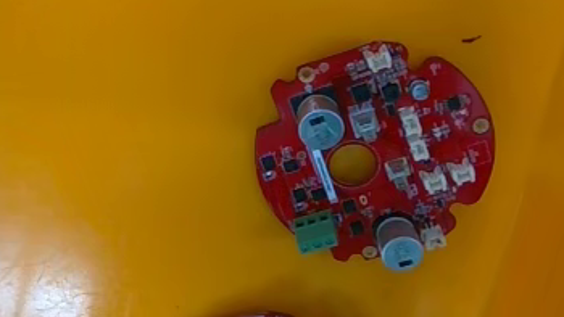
[request] From this photo, how wide is the circuit board seen at (431, 139)?
[reply] 9.1 cm
[request] In this picture, how far from the camera is the circuit board seen at (431, 139)?
[reply] 24.0 cm
